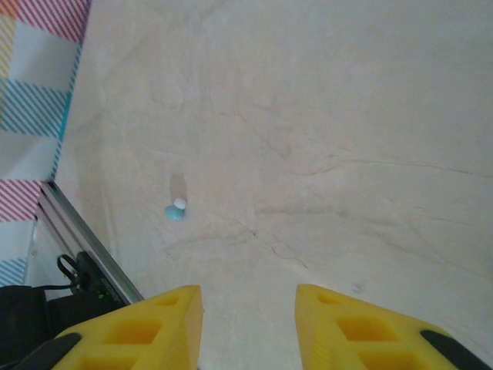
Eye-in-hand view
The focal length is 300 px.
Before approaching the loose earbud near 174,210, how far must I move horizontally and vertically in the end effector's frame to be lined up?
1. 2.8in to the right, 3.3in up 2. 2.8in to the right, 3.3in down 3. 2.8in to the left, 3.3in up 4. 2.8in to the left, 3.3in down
4. 2.8in to the left, 3.3in down
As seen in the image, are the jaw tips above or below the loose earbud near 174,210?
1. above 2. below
2. below
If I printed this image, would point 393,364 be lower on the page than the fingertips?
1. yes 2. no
1. yes
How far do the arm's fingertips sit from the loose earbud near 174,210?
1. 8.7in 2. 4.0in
1. 8.7in
